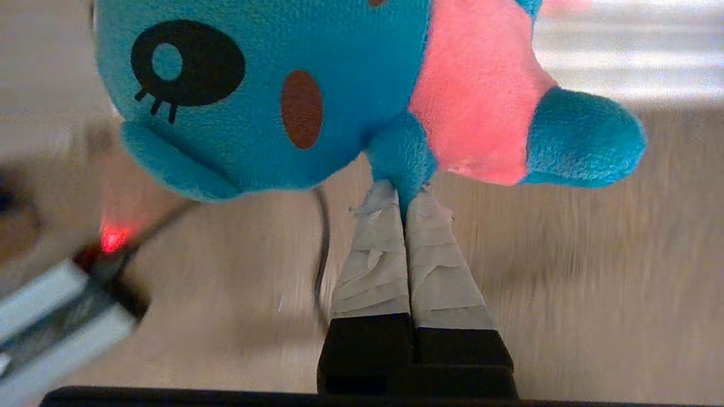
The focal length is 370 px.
For this photo, is pixel (614,387) or pixel (34,167) closer to the camera? -> That's pixel (34,167).
Report the depth value at pixel (619,372). -> Estimated at 29.9 inches.
Pick the farther one: pixel (294,358) or pixel (651,187). -> Pixel (651,187) is further away.
So how far is pixel (294,358) from pixel (619,372)? -> Best guess: 26.8 inches.
Seen from the camera, which is farther off, pixel (328,268) or pixel (557,382)? -> It would be pixel (557,382).
